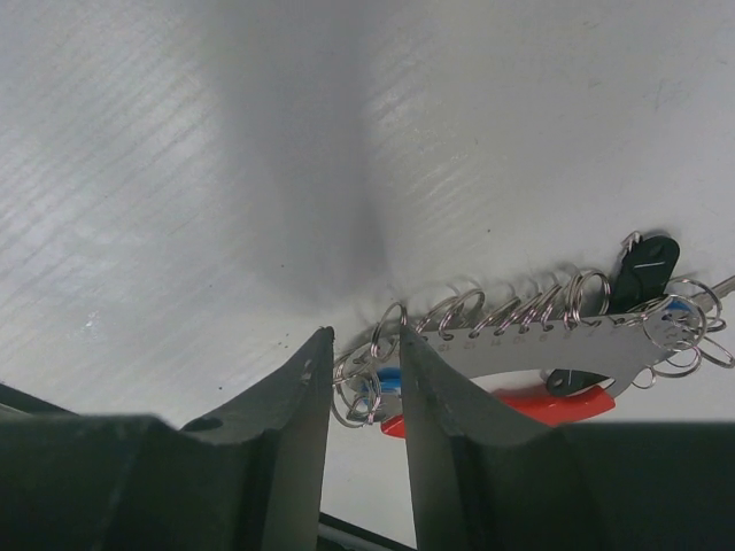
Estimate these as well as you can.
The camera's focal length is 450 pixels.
(1) How far off is the surface at 59,396 from the surface at 281,533? [meters] No need to be exact. Answer in JSON.
Solution: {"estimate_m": 0.14}
(2) Tell me the distance from the viewpoint to the surface at 334,54. [meters] No need to be exact. Answer in JSON.
Solution: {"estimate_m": 0.10}
(3) camera to the surface at 26,218 distance pls
[meters] No need to be exact. Answer in JSON.
Solution: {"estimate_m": 0.12}
(4) what depth is the surface at 580,114 at
[meters] No need to be exact. Answer in JSON.
Solution: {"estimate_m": 0.13}
(5) camera to the surface at 281,533 longer than camera to the surface at 59,396? Answer in JSON.
Solution: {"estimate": false}
(6) Who's closer to the camera, the surface at 377,504 or the surface at 75,245? Answer in JSON.
Solution: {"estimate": "surface at 75,245"}
(7) From the surface at 377,504, how far is the surface at 26,218? [meters] No need to be exact. Answer in JSON.
Solution: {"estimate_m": 0.25}
